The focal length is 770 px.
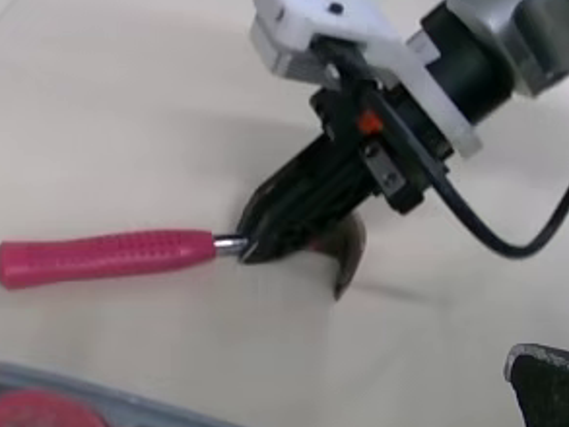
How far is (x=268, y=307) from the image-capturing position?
0.350m

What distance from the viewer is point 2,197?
0.381m

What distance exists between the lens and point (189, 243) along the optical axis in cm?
35.8

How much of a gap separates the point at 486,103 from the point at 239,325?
0.143m

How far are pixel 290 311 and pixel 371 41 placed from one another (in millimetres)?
121

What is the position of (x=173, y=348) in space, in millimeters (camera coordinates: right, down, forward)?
(-48, 58, 321)

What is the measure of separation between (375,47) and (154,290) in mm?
140

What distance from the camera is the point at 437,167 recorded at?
308 millimetres

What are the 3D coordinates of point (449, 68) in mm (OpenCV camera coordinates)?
(68, -60, 341)

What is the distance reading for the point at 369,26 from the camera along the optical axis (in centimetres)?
31.2

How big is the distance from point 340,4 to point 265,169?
0.131 m

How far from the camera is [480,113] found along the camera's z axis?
1.159 feet

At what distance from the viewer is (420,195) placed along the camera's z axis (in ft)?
1.077

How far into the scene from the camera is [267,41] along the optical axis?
1.047 ft

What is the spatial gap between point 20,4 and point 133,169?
0.211m

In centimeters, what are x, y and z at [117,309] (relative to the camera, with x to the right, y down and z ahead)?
(-7.5, 4.3, 33.4)

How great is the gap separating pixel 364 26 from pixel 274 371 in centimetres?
14.2

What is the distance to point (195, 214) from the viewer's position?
0.392m

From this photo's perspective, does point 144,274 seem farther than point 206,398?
Yes
